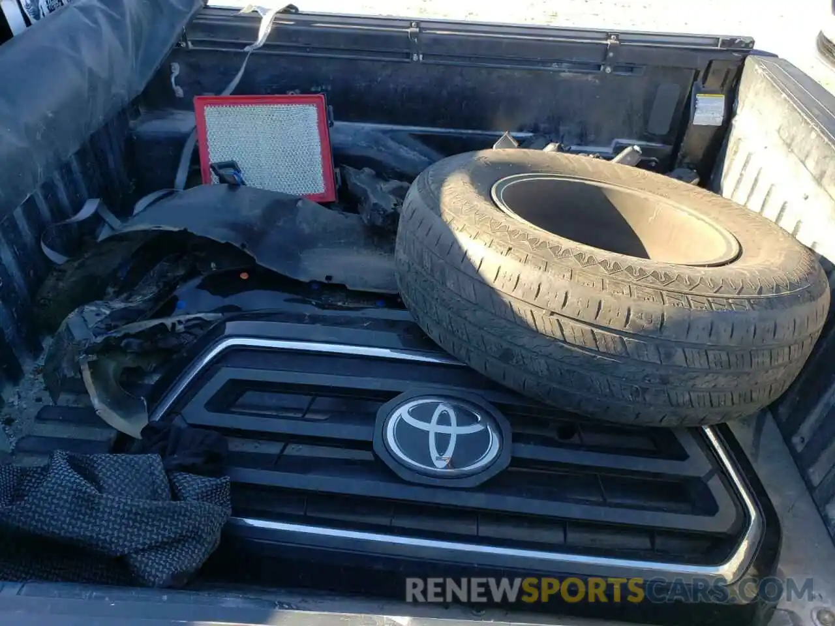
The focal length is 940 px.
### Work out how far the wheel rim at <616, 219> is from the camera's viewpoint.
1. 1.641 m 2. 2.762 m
1

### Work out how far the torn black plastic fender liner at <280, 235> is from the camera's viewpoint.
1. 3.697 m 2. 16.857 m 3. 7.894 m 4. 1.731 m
4

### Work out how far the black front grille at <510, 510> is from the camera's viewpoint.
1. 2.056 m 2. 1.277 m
2

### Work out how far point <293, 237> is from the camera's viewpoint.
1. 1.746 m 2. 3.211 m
1

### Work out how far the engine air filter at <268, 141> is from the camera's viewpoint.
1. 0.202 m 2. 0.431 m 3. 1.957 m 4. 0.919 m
3

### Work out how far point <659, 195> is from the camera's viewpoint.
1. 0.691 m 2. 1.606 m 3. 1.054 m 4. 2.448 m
2

